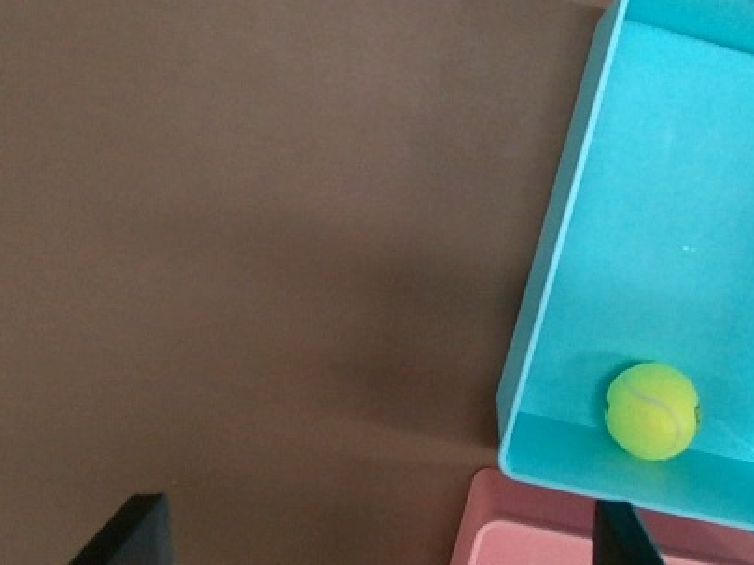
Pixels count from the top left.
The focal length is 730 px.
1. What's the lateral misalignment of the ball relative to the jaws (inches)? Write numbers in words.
six inches right
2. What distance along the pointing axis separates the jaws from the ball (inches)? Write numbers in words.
thirteen inches
